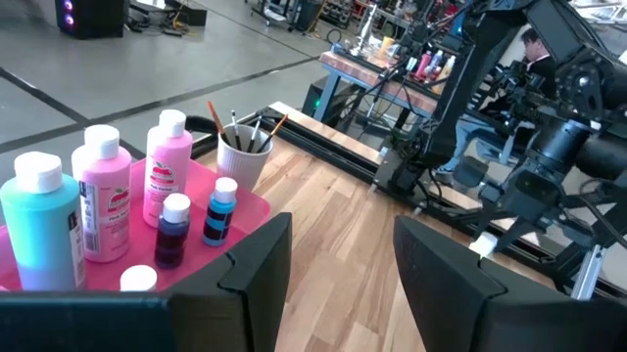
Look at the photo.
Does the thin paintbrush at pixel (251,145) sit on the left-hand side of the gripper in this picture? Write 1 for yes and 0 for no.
1

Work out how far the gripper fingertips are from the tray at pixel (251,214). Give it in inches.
14.5 in

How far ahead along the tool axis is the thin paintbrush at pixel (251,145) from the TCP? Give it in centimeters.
40.2 cm

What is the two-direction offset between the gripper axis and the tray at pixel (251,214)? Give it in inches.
left 4.1 in and down 6.0 in

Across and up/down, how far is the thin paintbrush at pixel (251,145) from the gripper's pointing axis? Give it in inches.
left 4.5 in and down 2.7 in

